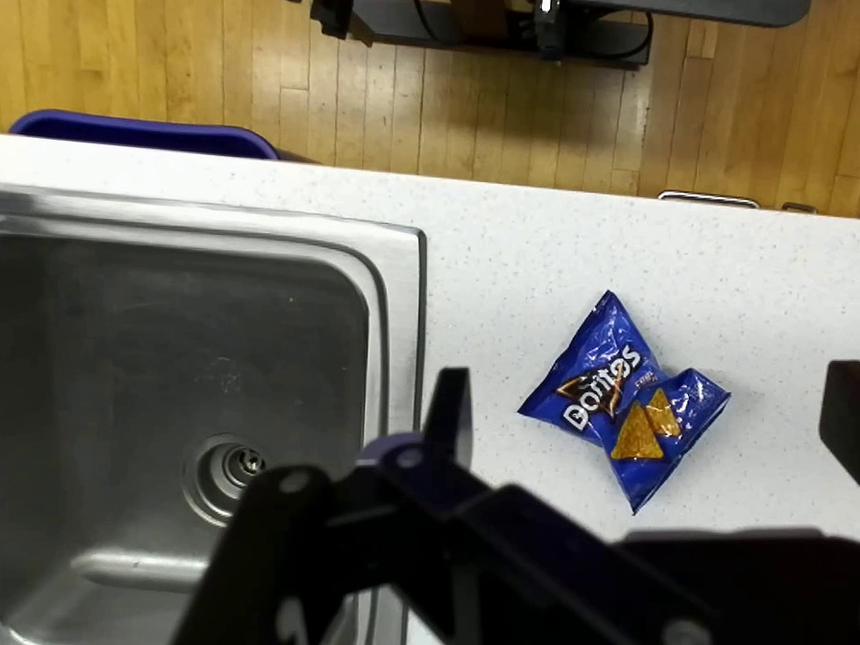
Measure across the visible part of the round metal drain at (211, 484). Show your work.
Physical span ≈ 9.8 cm
Endpoints: (194, 509), (243, 440)
Span in the image = √((243 − 194)² + (509 − 440)²) = 85 px
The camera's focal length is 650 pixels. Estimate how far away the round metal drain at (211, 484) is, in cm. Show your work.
Distance from the camera = focal length × physical span ÷ span in the image = 650 × 9.8 ÷ 85 = 74.9 cm
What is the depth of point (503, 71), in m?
1.335
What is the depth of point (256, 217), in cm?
54.3
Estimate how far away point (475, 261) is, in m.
0.552
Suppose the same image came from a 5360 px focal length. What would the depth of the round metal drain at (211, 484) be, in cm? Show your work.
Distance from the camera = focal length × physical span ÷ span in the image = 5360 × 9.8 ÷ 85 = 618.0 cm
